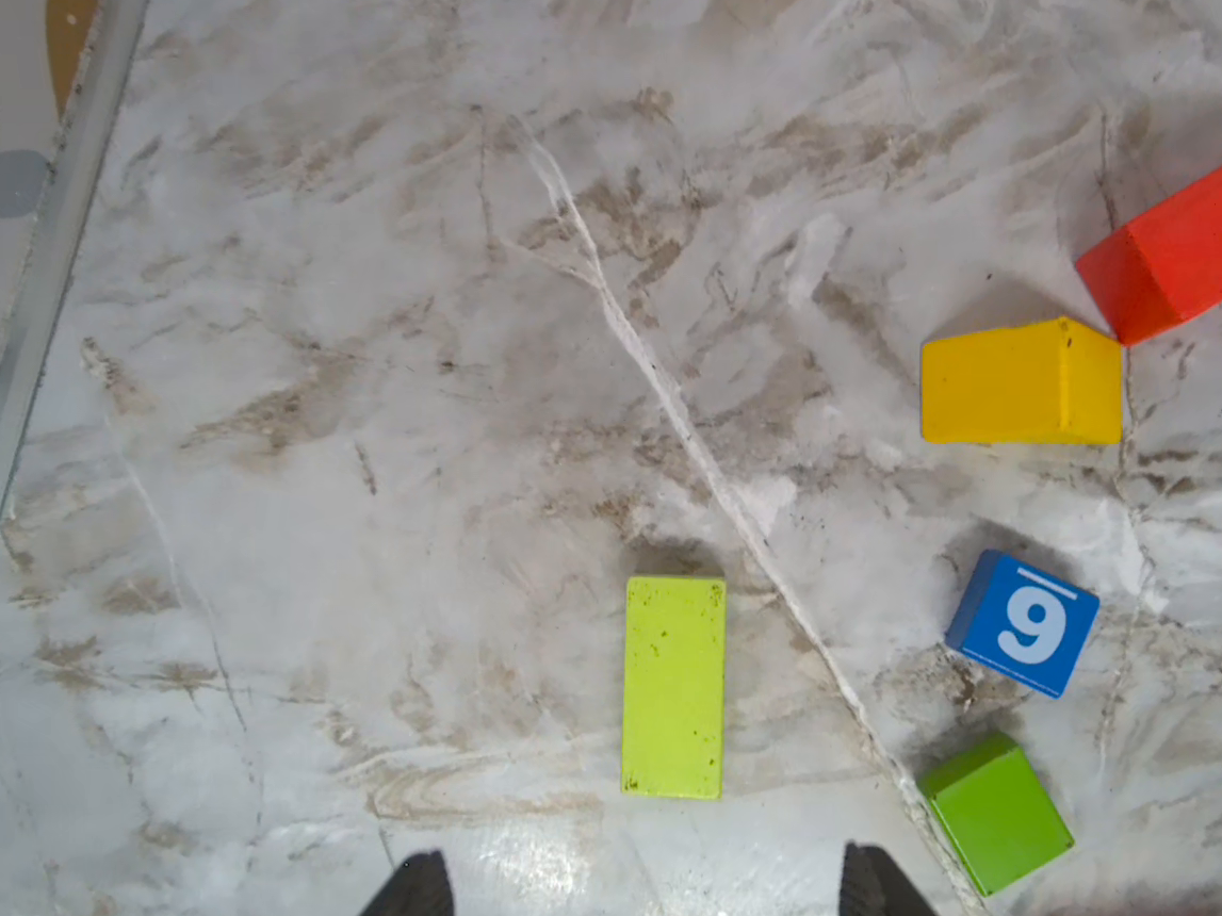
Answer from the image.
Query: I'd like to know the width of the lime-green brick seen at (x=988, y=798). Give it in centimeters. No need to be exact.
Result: The lime-green brick seen at (x=988, y=798) is approximately 3 centimetres in width.
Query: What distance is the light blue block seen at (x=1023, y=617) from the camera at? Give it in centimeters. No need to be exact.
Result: The camera is separated from the light blue block seen at (x=1023, y=617) by 20 centimetres.
